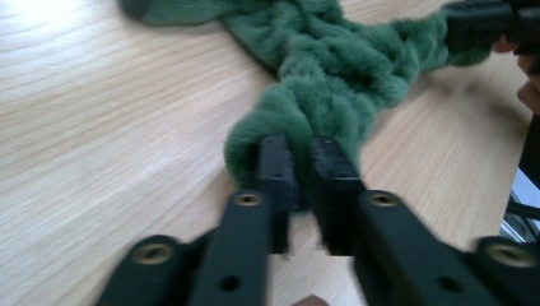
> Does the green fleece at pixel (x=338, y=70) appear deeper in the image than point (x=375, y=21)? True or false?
false
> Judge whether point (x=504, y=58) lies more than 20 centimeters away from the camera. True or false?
true
